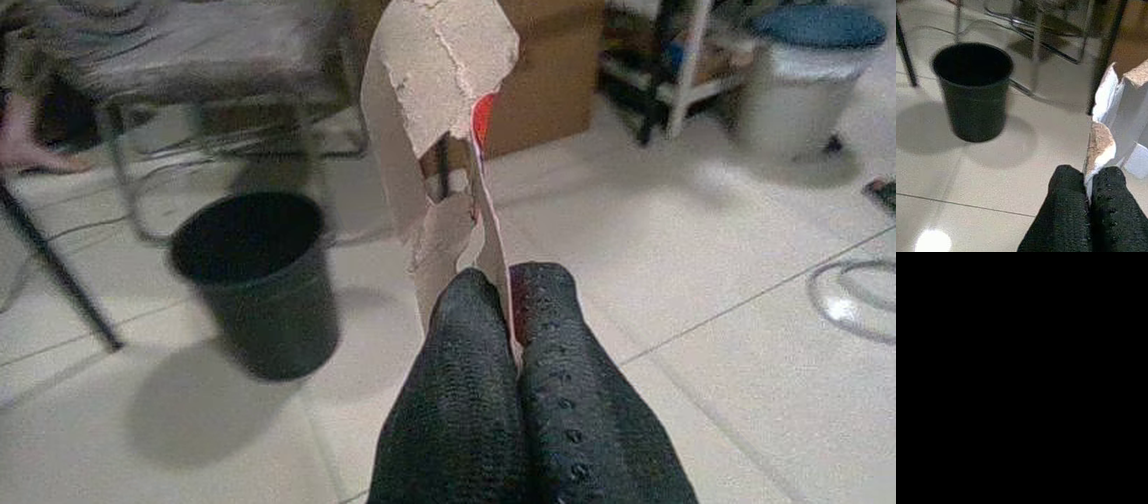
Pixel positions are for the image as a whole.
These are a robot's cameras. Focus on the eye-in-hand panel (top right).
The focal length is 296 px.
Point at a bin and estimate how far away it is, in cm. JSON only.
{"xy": [974, 90], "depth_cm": 82.3}
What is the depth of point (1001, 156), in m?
0.984
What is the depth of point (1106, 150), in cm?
8.6
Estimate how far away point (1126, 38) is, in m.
1.100
